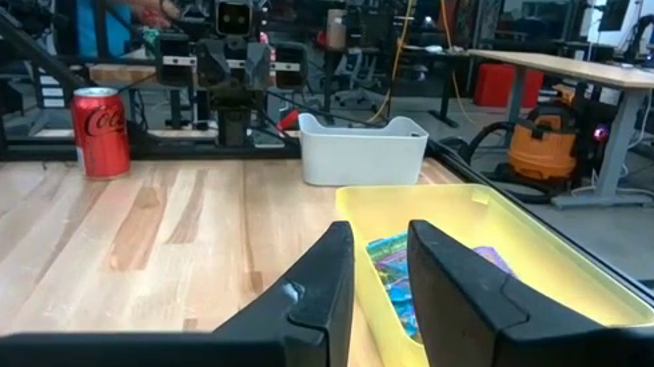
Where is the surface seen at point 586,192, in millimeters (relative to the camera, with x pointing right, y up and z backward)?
(1745, -63, -2827)

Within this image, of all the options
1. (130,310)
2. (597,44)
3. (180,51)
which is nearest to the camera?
(130,310)

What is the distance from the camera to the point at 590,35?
13.438ft

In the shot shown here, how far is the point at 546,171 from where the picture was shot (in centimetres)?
291.7

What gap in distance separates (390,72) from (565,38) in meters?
2.556

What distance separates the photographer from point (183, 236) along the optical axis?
0.492 m

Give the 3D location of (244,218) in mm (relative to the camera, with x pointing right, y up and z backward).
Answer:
(-100, -42, -541)

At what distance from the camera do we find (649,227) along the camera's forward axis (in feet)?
8.079

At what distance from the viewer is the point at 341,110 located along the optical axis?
4.273m

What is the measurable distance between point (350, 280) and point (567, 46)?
4.969 metres

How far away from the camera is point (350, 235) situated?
0.097m

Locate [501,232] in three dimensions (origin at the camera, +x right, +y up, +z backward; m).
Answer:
(0.192, -0.054, -0.471)

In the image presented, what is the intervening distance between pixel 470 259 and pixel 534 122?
3207 millimetres

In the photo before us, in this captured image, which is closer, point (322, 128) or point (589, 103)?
point (322, 128)

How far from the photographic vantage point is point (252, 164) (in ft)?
2.384

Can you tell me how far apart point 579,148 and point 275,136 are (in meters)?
2.782

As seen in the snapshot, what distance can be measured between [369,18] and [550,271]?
3.910m

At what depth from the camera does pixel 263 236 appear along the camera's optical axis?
50.0 centimetres

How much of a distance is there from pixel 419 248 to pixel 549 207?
293.3 centimetres

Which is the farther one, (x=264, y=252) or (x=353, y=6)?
(x=353, y=6)

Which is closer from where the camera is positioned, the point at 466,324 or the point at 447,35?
the point at 466,324

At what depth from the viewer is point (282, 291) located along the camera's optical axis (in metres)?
0.071

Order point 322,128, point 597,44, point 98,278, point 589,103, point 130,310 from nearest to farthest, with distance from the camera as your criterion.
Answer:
point 130,310 < point 98,278 < point 322,128 < point 589,103 < point 597,44
